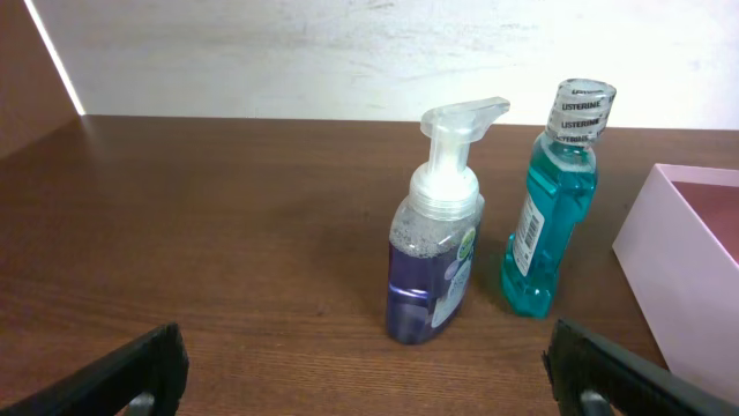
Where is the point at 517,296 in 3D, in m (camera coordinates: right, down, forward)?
(0.113, 0.068, 0.290)

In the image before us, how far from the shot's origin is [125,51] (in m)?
0.595

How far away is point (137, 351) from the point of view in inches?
3.04

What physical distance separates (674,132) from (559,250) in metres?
0.471

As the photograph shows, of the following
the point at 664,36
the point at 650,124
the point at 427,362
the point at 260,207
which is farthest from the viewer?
the point at 650,124

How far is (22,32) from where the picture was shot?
56.6 cm

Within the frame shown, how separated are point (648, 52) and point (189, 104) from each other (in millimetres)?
713

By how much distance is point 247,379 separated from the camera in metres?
0.252

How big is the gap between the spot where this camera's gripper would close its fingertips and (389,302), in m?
0.172

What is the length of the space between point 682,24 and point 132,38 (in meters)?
0.804

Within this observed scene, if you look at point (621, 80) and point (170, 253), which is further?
point (621, 80)

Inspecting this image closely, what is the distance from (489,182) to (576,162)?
0.743ft

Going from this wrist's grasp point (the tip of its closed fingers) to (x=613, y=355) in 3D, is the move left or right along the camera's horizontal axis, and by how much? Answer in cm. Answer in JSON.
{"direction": "right", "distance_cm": 4.8}

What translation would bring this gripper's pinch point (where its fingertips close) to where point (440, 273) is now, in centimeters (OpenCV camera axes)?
(4.4, 0.7, 14.1)

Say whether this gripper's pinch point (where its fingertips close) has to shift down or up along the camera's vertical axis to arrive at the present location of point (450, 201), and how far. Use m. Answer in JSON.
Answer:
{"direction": "up", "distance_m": 0.038}

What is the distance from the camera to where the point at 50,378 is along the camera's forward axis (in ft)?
0.835

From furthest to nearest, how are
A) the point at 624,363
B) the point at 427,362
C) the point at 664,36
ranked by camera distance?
the point at 664,36, the point at 427,362, the point at 624,363

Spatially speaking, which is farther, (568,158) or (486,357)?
(486,357)

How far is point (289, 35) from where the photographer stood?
55.9cm

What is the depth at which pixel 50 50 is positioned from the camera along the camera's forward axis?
0.603 m

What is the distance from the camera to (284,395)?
24.2 cm

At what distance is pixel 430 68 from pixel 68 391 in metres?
0.579

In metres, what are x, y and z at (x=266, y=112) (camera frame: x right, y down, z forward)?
(-0.178, -0.162, 0.631)

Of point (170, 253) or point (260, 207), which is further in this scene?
point (260, 207)

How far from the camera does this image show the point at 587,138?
0.226 m

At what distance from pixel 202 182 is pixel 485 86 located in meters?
0.430

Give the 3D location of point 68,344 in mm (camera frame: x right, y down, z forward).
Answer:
(-226, 101, 276)
